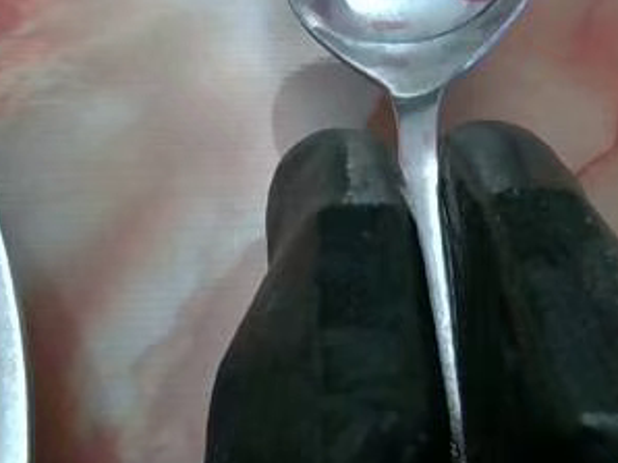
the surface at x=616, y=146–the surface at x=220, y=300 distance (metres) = 0.072
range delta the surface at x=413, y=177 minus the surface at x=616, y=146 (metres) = -0.026
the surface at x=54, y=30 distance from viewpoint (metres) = 0.150
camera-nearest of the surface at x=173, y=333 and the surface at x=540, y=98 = surface at x=173, y=333
